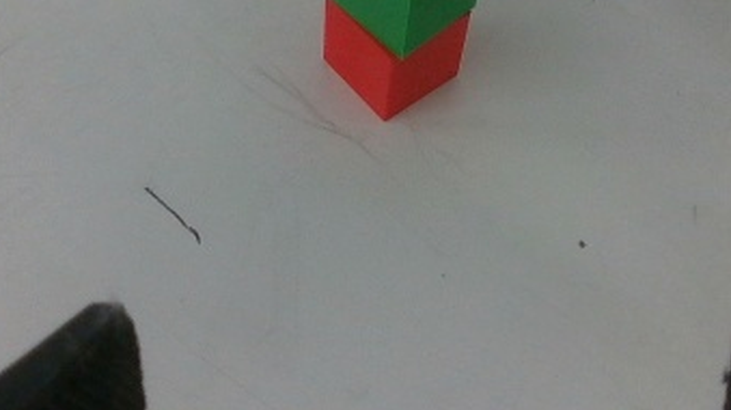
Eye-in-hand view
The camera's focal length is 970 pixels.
The red cube at pixel [389, 78] lies ahead of the gripper tips, along the gripper axis, by 334 millimetres.
The lateral move that lines the hand up with the red cube at pixel [389, 78] is 5 millimetres to the left.
